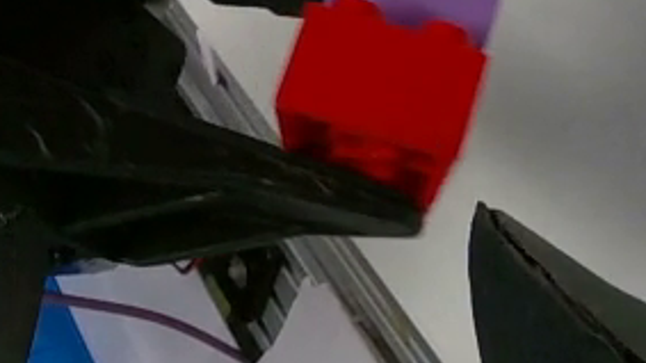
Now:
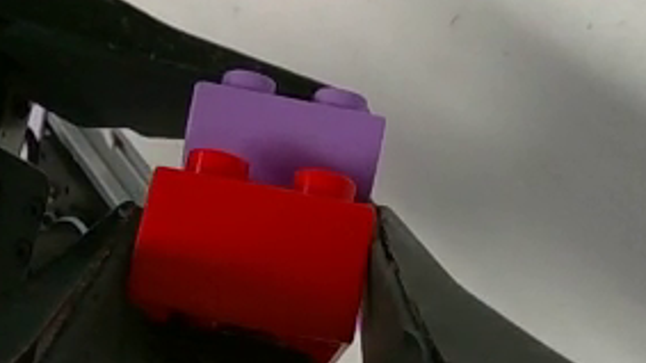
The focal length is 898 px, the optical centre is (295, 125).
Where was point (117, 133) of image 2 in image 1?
[221, 67]
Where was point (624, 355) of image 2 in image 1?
out of view
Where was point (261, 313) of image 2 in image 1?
[397, 131]
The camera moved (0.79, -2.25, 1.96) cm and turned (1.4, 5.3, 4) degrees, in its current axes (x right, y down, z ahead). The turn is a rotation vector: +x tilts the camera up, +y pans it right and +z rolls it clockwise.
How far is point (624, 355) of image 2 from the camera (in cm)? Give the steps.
In image 1: out of view, so can't triangulate
Depth by eye ≈ 30.7 cm
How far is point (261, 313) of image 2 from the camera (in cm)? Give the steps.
In image 1: (397, 131)
Lens distortion: small
With the camera's turn undone = (397, 131) rotated by (-1.4, -5.3, -4) degrees = (315, 149)
Disparity in y = 149 - 313 = -164 px
Pixels from centre = 149 - 125 = 24 px
Depth = (focal length * move down - pixels from centre * move ahead) / disparity = (898 * (-2.25) - 24 * 1.96) / (-164) = (-2020.5 - 47.04) / (-164) = -2067.54 / (-164) = 12.6 cm
